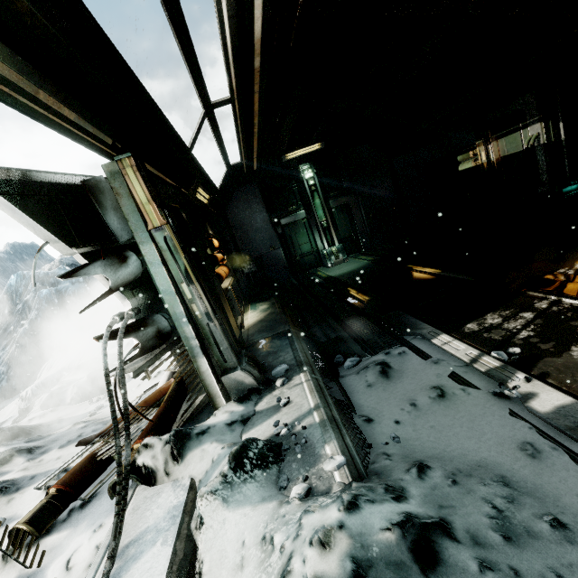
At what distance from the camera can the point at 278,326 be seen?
5262 millimetres

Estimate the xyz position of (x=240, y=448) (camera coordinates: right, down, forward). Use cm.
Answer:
(-36, 117, 212)

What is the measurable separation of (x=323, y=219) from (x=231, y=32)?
8652mm

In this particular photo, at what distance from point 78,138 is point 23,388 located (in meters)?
14.3

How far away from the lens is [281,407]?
9.38ft

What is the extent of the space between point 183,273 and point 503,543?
2.84m

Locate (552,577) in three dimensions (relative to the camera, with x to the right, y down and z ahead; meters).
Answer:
(1.16, 1.27, 1.27)

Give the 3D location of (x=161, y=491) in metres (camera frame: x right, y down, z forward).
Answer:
(-1.03, 1.64, 2.33)

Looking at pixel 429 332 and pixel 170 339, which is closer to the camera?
pixel 170 339

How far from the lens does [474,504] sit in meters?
1.64

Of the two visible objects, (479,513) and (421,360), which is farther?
(421,360)

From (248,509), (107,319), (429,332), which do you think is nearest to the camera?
(248,509)

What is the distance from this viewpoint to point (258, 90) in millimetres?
4254

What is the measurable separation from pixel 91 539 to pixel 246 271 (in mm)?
8833

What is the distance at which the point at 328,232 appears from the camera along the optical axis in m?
11.5

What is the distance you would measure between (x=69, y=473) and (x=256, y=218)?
9760 mm

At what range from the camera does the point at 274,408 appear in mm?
2887

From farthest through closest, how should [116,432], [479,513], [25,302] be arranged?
[25,302]
[116,432]
[479,513]

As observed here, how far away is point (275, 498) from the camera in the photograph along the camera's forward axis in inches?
74.2

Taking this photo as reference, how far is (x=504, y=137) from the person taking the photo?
7801 millimetres

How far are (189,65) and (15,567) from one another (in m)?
4.95

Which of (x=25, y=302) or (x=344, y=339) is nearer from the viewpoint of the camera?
(x=344, y=339)

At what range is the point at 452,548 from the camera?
134cm
